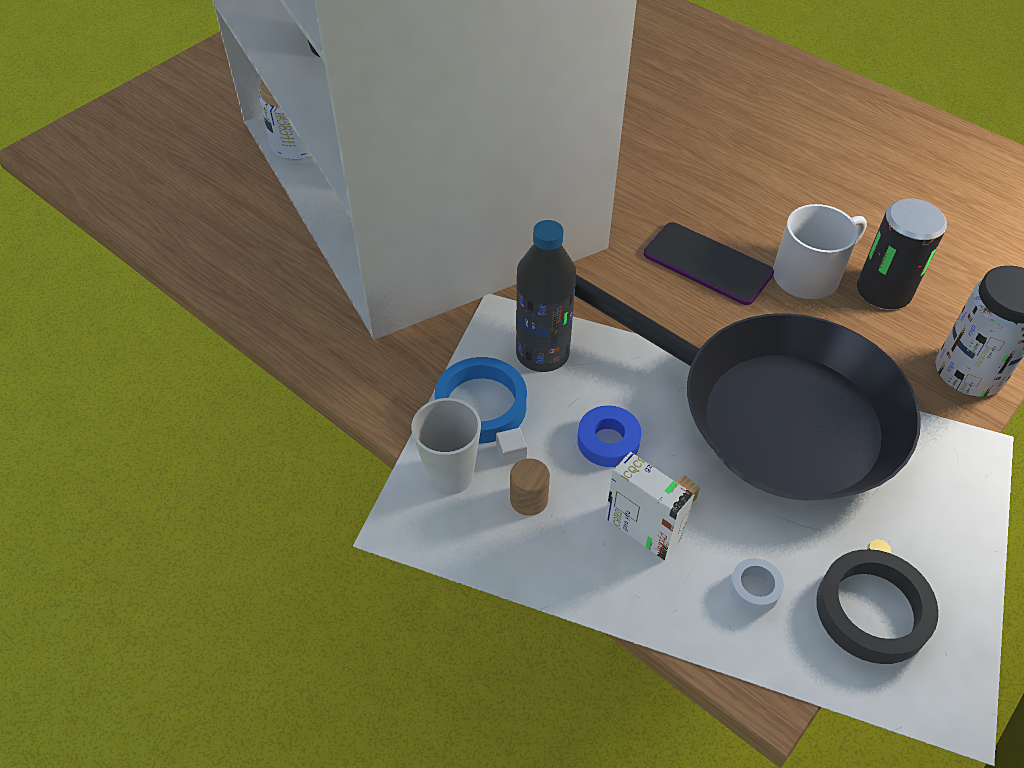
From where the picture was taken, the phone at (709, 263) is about 1182 mm away.
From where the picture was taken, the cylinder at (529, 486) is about 937 mm away.
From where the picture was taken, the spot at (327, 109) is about 1074 mm away.
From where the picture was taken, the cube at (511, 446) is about 992 mm away.
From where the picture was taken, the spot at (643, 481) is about 891 mm away.
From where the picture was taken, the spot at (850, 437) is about 1027 mm away.
